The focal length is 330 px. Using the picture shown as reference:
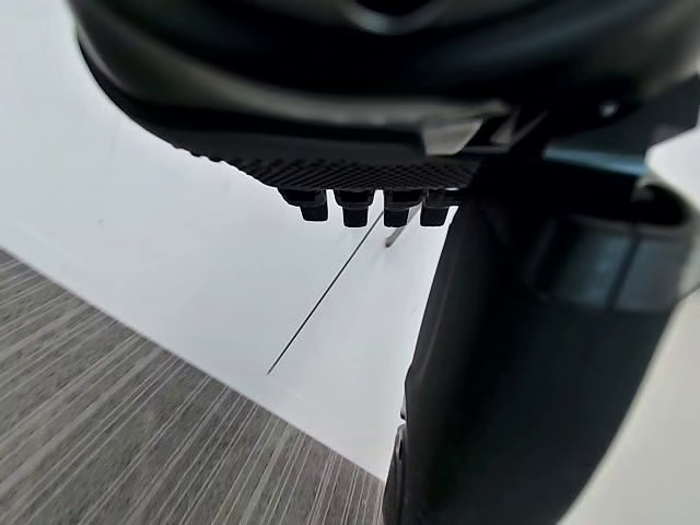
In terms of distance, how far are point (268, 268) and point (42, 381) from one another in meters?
0.418

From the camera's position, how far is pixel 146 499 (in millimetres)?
502

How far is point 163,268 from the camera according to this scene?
564mm

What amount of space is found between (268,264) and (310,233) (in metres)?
0.094

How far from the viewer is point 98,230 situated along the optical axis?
541 millimetres

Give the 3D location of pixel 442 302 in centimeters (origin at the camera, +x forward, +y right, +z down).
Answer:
(6.1, 1.4, 0.5)

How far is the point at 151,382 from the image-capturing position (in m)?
0.621

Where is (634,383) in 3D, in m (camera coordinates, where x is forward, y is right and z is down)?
(0.047, 0.038, 0.015)

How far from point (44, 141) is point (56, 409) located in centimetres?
41.2

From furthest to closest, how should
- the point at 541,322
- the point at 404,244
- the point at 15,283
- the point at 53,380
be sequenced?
the point at 15,283
the point at 53,380
the point at 404,244
the point at 541,322

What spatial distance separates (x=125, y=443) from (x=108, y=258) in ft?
1.021

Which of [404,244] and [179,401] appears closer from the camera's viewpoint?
[404,244]

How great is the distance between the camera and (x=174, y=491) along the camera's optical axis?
52.7 cm

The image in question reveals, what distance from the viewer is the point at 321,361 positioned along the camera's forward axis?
24.04 inches

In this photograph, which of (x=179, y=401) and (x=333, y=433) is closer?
(x=179, y=401)

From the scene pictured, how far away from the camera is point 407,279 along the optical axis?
1.625 feet

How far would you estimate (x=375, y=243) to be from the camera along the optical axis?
18.75 inches

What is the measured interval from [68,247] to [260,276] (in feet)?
1.180

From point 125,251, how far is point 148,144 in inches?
8.02

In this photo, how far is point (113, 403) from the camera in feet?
1.857

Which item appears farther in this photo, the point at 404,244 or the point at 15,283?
the point at 15,283

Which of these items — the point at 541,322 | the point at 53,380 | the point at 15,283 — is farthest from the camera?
the point at 15,283

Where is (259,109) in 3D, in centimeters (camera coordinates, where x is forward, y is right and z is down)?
(5.1, -1.7, -2.6)
